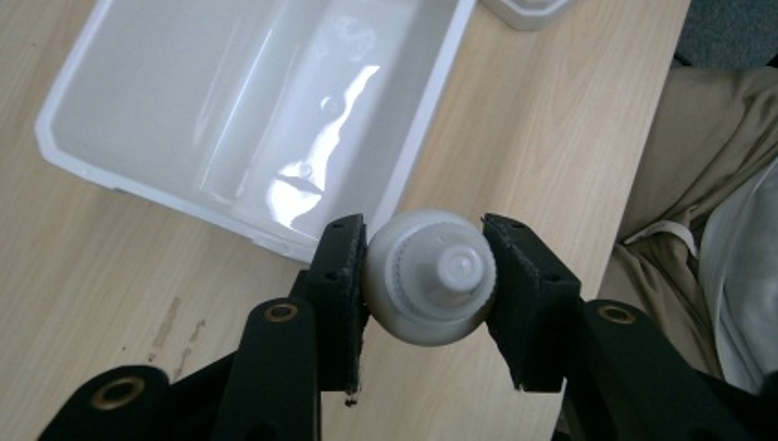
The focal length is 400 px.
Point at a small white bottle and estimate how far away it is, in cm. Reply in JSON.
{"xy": [428, 291], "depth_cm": 8.0}
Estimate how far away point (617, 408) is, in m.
0.055
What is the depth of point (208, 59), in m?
0.299
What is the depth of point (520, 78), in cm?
32.0
